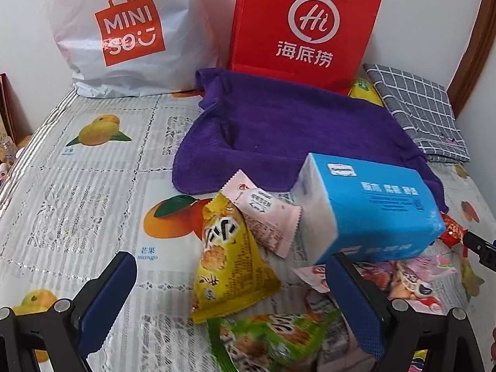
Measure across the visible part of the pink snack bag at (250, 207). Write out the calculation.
True size ≈ 7.7 cm
Edge pixels: (222, 189), (294, 234)
Apparent size = √((294 − 222)² + (234 − 189)²) = 85 px
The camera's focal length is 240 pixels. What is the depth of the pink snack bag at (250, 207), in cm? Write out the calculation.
Distance from the camera = focal length × true size ÷ apparent size = 240 × 7.7 ÷ 85 = 21.7 cm
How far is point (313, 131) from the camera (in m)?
0.34
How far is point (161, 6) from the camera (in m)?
0.24
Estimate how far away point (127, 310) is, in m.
0.15
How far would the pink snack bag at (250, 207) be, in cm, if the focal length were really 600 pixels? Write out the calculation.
Distance from the camera = focal length × true size ÷ apparent size = 600 × 7.7 ÷ 85 = 54.4 cm
